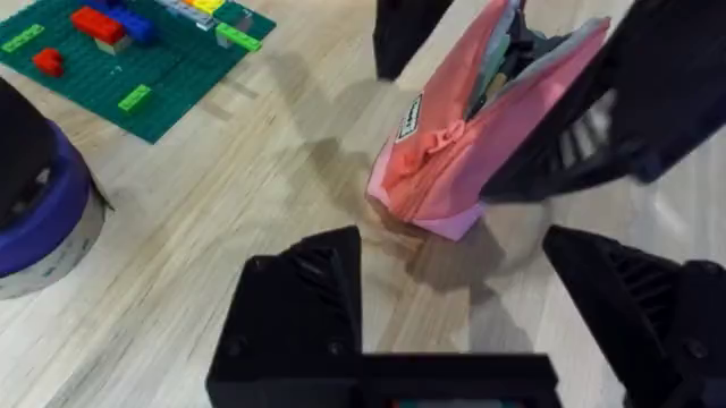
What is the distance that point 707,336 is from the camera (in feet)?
0.446

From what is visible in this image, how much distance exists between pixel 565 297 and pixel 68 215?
0.313 m

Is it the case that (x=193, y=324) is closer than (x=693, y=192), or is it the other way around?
(x=193, y=324)

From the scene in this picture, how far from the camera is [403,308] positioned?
10.43 inches

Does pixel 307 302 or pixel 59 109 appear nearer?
pixel 307 302

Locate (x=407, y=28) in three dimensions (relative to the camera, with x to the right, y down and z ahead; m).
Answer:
(0.026, -0.097, 0.222)

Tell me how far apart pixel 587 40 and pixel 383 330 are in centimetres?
23.9

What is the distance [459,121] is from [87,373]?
0.240 m

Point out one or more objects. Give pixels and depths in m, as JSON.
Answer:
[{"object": "bag", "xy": [455, 159], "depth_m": 0.231}, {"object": "purple tape roll", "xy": [33, 215], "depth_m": 0.202}, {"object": "green baseplate", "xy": [135, 68], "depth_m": 0.314}]

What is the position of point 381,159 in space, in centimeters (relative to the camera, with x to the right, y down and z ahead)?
(1.5, -3.4, 28.8)

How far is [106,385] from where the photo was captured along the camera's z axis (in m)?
0.217

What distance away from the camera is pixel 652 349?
0.139m

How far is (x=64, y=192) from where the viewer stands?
21.4 cm

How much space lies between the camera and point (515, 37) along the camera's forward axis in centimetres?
35.7

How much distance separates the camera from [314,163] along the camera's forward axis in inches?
12.09

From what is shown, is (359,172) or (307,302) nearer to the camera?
(307,302)

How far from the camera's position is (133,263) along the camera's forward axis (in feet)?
0.818

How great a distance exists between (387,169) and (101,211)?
0.180 meters
